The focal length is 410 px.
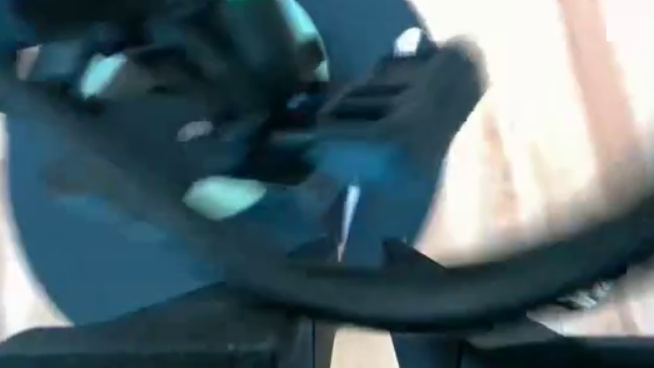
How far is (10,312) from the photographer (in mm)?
324

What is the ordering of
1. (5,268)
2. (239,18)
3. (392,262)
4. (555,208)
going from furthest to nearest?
(5,268) → (555,208) → (239,18) → (392,262)

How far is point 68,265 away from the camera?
1.059 ft

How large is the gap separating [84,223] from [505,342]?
13.80 inches

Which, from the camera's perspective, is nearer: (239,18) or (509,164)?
(239,18)

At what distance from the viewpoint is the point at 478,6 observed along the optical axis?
0.311 meters

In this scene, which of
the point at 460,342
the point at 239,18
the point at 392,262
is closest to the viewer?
the point at 460,342

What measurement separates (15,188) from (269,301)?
0.375 metres

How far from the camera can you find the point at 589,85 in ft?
0.950

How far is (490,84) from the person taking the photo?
300mm

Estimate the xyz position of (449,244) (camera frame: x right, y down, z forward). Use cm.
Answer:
(8.6, 4.3, 28.6)

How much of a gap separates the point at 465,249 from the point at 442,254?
0.055 ft

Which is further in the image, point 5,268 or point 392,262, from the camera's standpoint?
point 5,268

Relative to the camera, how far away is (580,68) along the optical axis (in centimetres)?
29.2

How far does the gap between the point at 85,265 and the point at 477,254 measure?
0.984 feet

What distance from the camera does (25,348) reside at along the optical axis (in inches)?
1.36

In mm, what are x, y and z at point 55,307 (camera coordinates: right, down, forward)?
(-216, 98, 318)

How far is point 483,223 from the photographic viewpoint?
28.5 centimetres

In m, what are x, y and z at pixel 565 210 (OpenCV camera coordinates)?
(0.165, 0.019, 0.279)

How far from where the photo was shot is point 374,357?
0.925 ft

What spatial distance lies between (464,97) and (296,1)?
0.252m

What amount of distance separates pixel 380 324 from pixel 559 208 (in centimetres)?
25.7

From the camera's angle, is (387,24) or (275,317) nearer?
(275,317)
